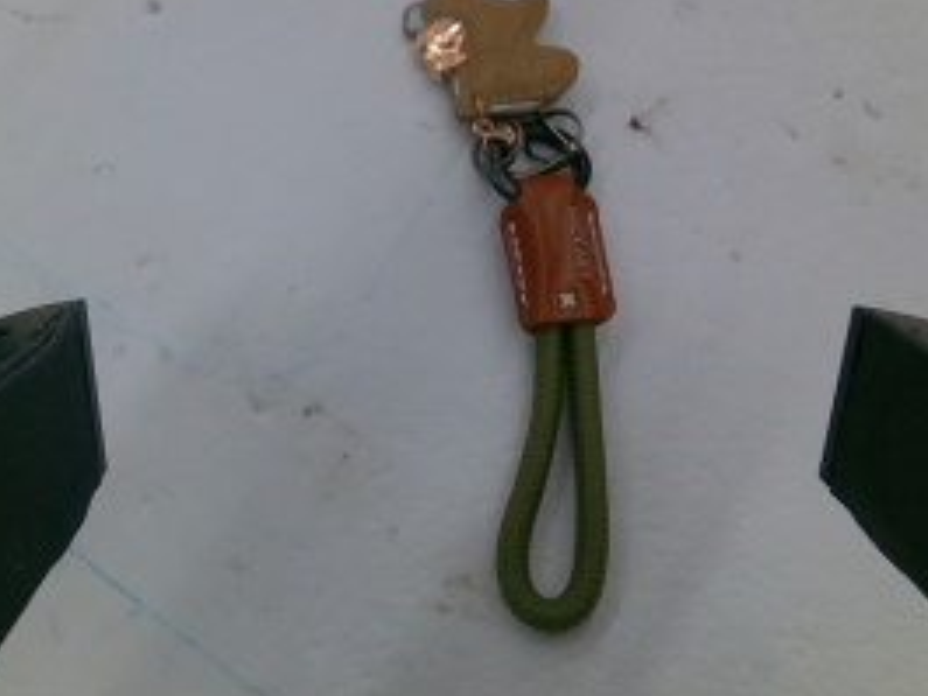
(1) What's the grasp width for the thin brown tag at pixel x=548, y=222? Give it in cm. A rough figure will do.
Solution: 2 cm.
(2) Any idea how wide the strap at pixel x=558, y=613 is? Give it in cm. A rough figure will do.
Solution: 2 cm.
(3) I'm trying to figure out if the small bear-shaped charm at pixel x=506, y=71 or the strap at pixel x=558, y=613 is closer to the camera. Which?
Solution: The strap.
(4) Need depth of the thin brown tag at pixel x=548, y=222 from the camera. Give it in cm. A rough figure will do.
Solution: 18 cm.
